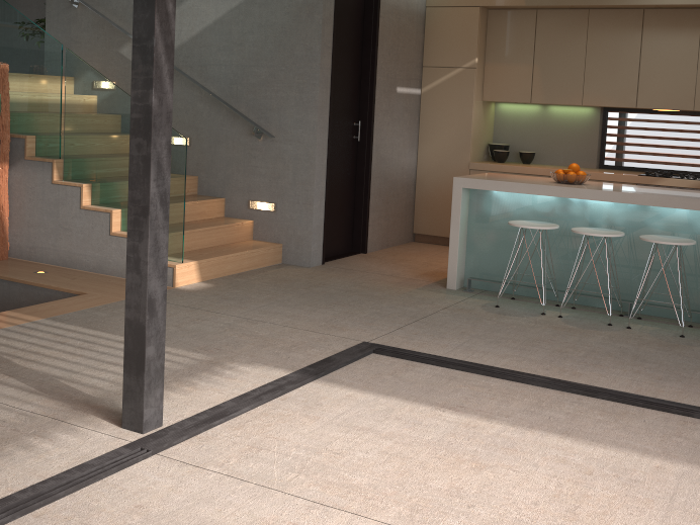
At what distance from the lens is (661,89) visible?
8.31 meters

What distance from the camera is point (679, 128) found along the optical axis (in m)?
8.79

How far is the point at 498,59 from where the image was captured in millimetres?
9051

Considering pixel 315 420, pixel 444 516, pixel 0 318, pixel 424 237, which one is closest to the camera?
pixel 444 516

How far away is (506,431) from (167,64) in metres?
2.22

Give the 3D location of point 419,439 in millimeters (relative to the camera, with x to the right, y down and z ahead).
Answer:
(306, 774, 4004)

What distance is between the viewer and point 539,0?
28.0ft

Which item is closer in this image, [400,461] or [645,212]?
[400,461]

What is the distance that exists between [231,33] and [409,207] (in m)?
2.69

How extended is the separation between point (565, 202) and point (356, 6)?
9.35ft

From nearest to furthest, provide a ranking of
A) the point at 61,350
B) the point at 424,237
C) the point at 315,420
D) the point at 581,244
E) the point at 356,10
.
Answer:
the point at 315,420 → the point at 61,350 → the point at 581,244 → the point at 356,10 → the point at 424,237

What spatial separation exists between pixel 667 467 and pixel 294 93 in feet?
15.8

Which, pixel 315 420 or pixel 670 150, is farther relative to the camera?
pixel 670 150

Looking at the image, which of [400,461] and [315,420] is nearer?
[400,461]

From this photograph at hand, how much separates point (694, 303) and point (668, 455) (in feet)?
9.02

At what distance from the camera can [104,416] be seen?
4.04m

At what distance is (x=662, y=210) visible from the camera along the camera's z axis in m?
6.44

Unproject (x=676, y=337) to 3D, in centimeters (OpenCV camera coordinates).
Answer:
(217, 49, 598)

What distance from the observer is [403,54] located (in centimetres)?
881

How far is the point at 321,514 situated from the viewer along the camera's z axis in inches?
128

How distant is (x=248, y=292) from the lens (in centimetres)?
668

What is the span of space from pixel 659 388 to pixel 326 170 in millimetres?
3810

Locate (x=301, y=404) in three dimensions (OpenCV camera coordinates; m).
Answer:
(-0.23, 0.68, 4.39)
